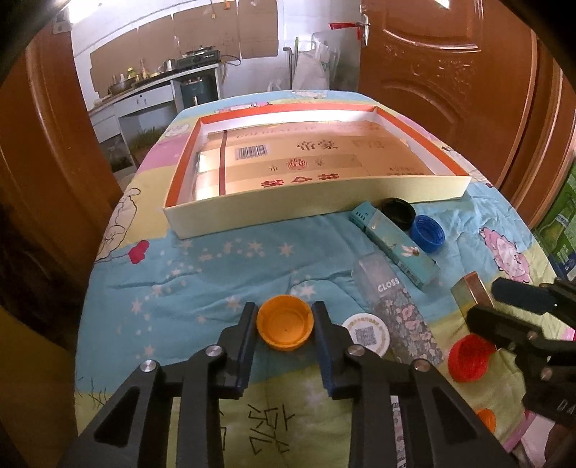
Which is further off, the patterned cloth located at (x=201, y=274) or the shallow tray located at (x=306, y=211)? shallow tray
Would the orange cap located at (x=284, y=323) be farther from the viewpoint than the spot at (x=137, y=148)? No
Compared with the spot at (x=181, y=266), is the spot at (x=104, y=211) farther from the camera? Yes
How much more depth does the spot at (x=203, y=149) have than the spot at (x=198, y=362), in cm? 18.5
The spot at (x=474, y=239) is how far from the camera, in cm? 15.5
